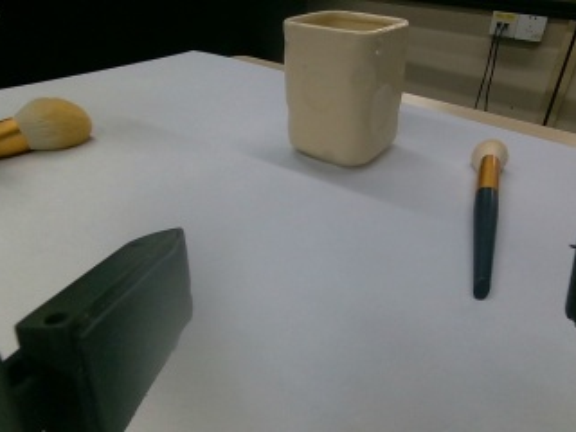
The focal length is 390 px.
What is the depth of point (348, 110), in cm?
29.6
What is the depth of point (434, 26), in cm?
144.1
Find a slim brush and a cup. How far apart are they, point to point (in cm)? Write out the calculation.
Slim brush: pixel (483, 216), depth: about 26.0 cm
Cup: pixel (346, 85), depth: about 28.6 cm
Gap in the image plane: about 13.2 cm
Depth gap = 28.6 - 26.0 = 2.6 cm
Total distance = sqrt(gap in the image plane^2 + depth gap^2) = sqrt(13.2^2 + 2.6^2) = 13.5 cm
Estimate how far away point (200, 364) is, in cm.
17.7
